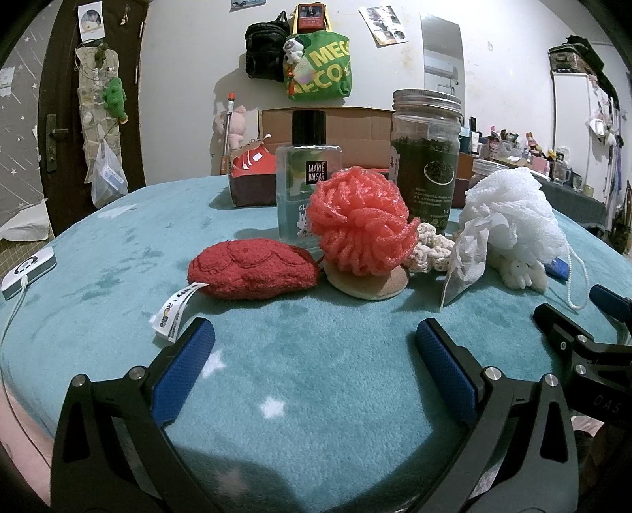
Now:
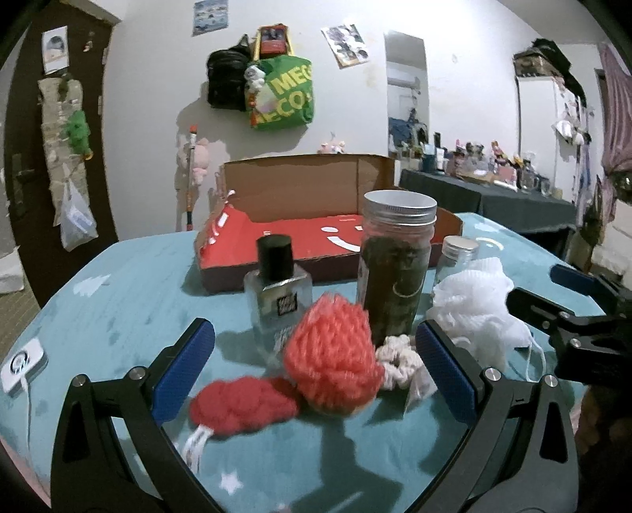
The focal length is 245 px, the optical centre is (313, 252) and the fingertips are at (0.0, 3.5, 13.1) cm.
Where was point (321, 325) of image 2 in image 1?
[350, 178]
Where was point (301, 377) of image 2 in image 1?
[324, 222]
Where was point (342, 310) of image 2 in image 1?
[373, 174]
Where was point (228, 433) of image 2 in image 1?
[224, 291]
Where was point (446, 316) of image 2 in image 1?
[480, 207]
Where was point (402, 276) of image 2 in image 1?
[432, 159]
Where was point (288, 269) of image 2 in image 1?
[319, 136]
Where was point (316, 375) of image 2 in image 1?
[342, 217]
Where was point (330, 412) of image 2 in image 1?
[354, 279]
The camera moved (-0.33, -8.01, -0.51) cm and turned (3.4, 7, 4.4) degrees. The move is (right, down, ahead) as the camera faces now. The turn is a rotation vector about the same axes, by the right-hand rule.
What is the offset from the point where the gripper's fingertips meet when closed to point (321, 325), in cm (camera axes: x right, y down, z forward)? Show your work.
Match in image 1: (350, 178)
Lens distortion: small
Corrected for the turn = (350, 178) rotated by (-3.4, -7, -4.4) degrees = (314, 193)
Disparity in y = 193 - 325 = -132 px
Pixels from centre = 193 - 252 = -59 px
Depth = (focal length * move down - pixels from centre * move ahead) / disparity = (245 * (-8.01) - (-59) * (-0.51)) / (-132) = (-1962.45 - 30.09) / (-132) = -1992.54 / (-132) = 15.1 cm
Right of the camera ~ 0.5 cm
Down from the camera ~ 4.7 cm
From the fingertips = (right, down, depth) - fingertips = (0.5, 4.7, 15.1) - (0.0, 3.5, 13.1) = (0.5, 1.2, 2.0) cm
Would the fingertips close on that exact spot? no
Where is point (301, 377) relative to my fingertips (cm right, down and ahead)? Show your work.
Match in image 1: (324, 222)
Lens distortion: too large to triangulate
Depth by eye ~ 12.8 cm
Right of the camera ~ -0.7 cm
Down from the camera ~ 7.2 cm
From the fingertips = (right, down, depth) - fingertips = (-0.7, 7.2, 12.8) - (0.0, 3.5, 13.1) = (-0.7, 3.7, -0.3) cm
Would the fingertips close on that exact spot? no
